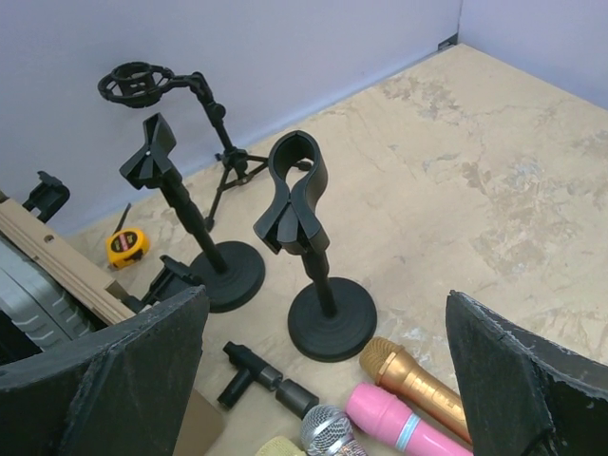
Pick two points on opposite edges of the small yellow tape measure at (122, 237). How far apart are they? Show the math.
Physical size ≈ 5.0 cm
Opposite edges: (106, 246), (138, 229)
Size in the image = √((138 − 106)² + (246 − 229)²) = 36 px
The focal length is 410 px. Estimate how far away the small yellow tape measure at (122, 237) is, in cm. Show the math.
Distance from the camera = focal length × physical size / size in the image = 410 × 5.0 / 36 = 56.9 cm
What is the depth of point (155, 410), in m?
0.105
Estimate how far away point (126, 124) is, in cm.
62.7
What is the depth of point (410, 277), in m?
0.531
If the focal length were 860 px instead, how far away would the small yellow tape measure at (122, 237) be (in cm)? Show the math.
Distance from the camera = focal length × physical size / size in the image = 860 × 5.0 / 36 = 119.4 cm
